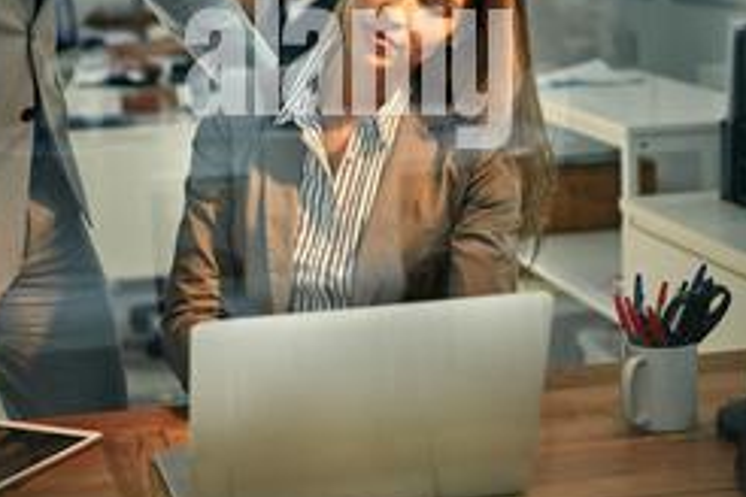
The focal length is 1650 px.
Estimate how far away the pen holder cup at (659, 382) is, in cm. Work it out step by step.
Opposite edges: (659, 347), (659, 433)
Physical span ≈ 9.0 cm
Apparent span = 433 − 347 = 86 px
Distance = focal length × physical span ÷ apparent span = 1650 × 9.0 ÷ 86 = 172.7 cm
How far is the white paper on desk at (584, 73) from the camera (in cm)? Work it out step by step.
Opposite edges: (537, 78), (644, 73)
Physical span ≈ 16.9 cm
Apparent span = √((644 − 537)² + (78 − 73)²) = 107 px
Distance = focal length × physical span ÷ apparent span = 1650 × 16.9 ÷ 107 = 260.6 cm
